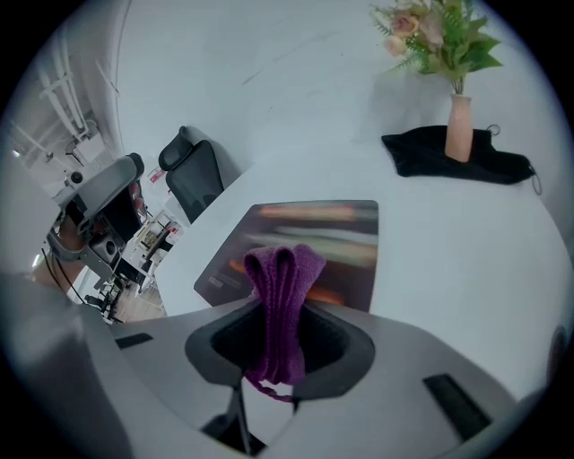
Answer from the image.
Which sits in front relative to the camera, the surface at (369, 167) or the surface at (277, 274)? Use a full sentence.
Of the surface at (369, 167) and the surface at (277, 274), nearest the camera position is the surface at (277, 274).
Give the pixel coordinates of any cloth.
(280, 288)
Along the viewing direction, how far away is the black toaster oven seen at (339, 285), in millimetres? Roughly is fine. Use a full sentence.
I can't tell, because I don't see any black toaster oven.
